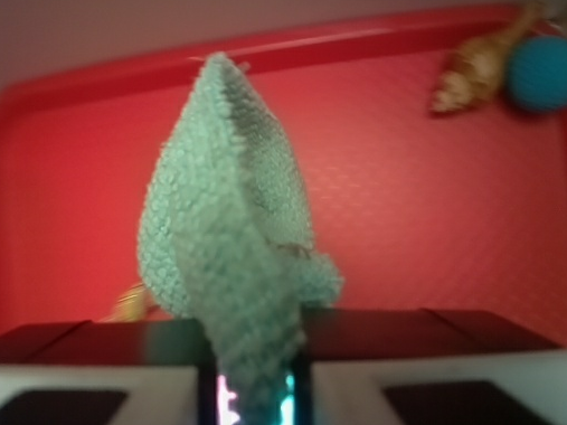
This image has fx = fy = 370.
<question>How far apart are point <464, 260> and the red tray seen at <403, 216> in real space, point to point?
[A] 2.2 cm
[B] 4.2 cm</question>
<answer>B</answer>
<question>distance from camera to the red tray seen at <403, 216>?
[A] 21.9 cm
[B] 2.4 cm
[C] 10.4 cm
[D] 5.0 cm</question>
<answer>A</answer>
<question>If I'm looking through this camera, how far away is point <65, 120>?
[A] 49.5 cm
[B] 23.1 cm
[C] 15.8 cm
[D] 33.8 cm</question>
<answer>B</answer>
